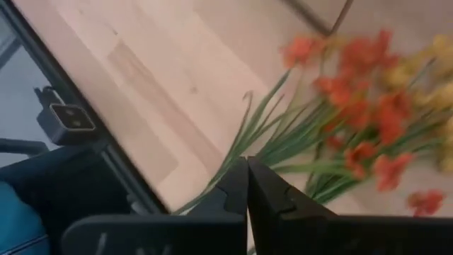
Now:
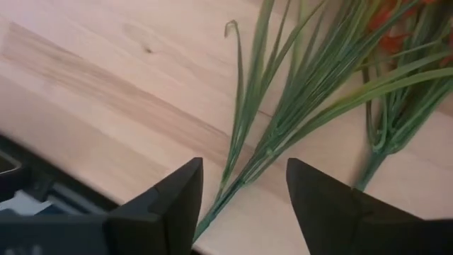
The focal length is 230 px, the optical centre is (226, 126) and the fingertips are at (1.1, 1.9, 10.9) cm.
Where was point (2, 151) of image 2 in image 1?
[88, 115]
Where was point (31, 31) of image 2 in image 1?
[131, 51]
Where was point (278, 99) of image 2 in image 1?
[260, 149]
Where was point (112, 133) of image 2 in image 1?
[153, 128]
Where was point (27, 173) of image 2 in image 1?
[97, 133]
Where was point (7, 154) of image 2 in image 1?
[91, 120]
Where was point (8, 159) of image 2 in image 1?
[91, 123]
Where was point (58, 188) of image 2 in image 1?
[108, 147]
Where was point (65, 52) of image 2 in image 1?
[146, 71]
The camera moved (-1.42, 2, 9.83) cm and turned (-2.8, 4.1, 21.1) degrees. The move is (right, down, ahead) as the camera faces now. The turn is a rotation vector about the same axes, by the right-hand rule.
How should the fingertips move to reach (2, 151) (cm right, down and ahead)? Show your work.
In image 1: (88, 115)
Lens distortion: small
Corrected for the turn = (88, 115) rotated by (2.8, -4.1, -21.1) degrees = (69, 159)
Shift in x = 69 - 2 = 67 px
Pixels from centre = 69 - 226 = -157 px
Depth = (focal length * move right - pixels from centre * move ahead) / shift = (230 * (-1.42) - (-157) * 9.83) / 67 = (-326.6 - (-1543.31)) / 67 = 1216.71 / 67 = 18.2 cm
Right of the camera ~ -17.9 cm
Down from the camera ~ 2.0 cm
Offset = (right, down, depth) - fingertips = (-17.9, 2.0, 18.2) - (1.1, 1.9, 10.9) = (-19.0, 0.1, 7.3) cm
Between the fingers? no
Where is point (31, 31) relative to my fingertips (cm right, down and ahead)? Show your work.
In image 1: (131, 51)
Lens distortion: small
Corrected for the turn = (131, 51) rotated by (2.8, -4.1, -21.1) degrees = (86, 80)
Shift in x = 86 - 31 = 55 px
Pixels from centre = 86 - 226 = -140 px
Depth = (focal length * move right - pixels from centre * move ahead) / shift = (230 * (-1.42) - (-140) * 9.83) / 55 = (-326.6 - (-1376.2)) / 55 = 1049.6 / 55 = 19.1 cm
Right of the camera ~ -16.4 cm
Down from the camera ~ -8.0 cm
Offset = (right, down, depth) - fingertips = (-16.4, -8.0, 19.1) - (1.1, 1.9, 10.9) = (-17.5, -9.9, 8.2) cm
Between the fingers? no
